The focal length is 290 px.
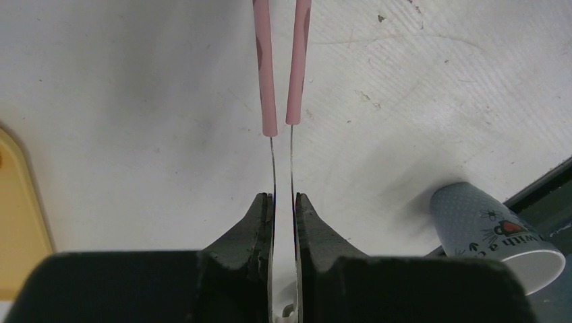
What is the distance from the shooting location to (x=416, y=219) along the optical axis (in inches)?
11.74

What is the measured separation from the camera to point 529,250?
19.6cm

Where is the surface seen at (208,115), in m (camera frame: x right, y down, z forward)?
(-0.060, -0.036, 0.214)

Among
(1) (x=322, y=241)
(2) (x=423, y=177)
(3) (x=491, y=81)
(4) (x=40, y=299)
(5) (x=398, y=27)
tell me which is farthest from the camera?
(2) (x=423, y=177)

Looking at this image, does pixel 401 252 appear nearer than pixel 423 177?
No

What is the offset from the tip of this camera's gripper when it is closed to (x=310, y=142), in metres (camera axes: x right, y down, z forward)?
(0.018, -0.035, 0.086)

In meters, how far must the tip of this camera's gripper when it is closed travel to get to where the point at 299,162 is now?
0.10

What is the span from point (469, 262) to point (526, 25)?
23.8cm

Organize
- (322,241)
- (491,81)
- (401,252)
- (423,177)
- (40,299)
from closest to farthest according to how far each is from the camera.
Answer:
(40,299) → (322,241) → (491,81) → (423,177) → (401,252)

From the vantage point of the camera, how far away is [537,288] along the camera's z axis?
0.23 metres

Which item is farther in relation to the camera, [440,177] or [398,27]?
[440,177]

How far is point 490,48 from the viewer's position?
0.20 metres

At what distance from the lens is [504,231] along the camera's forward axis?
21.0 centimetres

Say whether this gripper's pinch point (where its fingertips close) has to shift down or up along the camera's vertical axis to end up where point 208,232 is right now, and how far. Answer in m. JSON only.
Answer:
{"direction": "down", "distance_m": 0.048}

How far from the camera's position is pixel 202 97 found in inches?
8.10

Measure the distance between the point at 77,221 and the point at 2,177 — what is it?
2.52 inches

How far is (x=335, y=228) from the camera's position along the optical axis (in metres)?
0.30

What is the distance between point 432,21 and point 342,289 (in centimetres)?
20.8

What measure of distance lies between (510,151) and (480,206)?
2.53 inches

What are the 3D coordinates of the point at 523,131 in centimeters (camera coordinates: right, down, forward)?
(19.8, -2.8, 24.6)

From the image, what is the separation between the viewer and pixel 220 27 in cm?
18.1

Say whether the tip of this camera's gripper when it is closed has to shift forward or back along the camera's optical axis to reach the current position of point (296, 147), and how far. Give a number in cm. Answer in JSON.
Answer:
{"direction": "forward", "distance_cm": 8.7}

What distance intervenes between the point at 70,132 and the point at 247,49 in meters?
0.14

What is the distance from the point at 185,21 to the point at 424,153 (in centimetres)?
20.9

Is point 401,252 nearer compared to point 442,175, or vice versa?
point 442,175

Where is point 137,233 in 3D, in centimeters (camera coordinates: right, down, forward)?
(-14.6, 6.7, 27.8)

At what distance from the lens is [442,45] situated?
0.652ft
